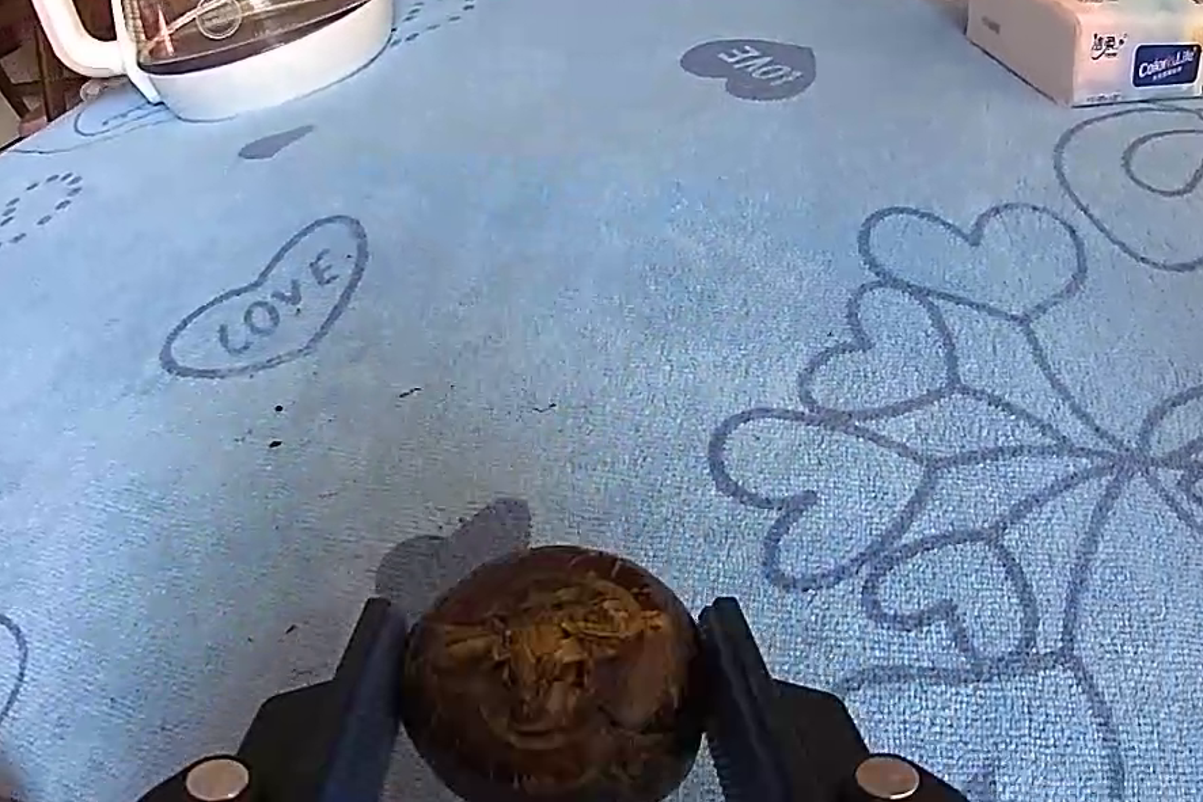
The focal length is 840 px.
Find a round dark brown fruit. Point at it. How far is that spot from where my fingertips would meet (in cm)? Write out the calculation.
Where the fingertips would meet: at (552, 643), depth ≈ 12.9 cm
Round dark brown fruit: at (550, 683), depth ≈ 10.1 cm
Ahead = object depth − fingertip depth = 10.1 − 12.9 = -2.8 cm
Right of the fingertips ≈ 0.0 cm
Down from the fingertips ≈ -0.3 cm
Total distance = √(ahead² + right² + down²) = √((-2.8)² + 0.0² + (-0.3)²) = 2.8 cm
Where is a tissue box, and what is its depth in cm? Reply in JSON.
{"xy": [1105, 33], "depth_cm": 27.5}
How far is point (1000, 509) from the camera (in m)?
0.164
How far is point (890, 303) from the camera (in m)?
0.218
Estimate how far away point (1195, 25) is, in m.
0.271
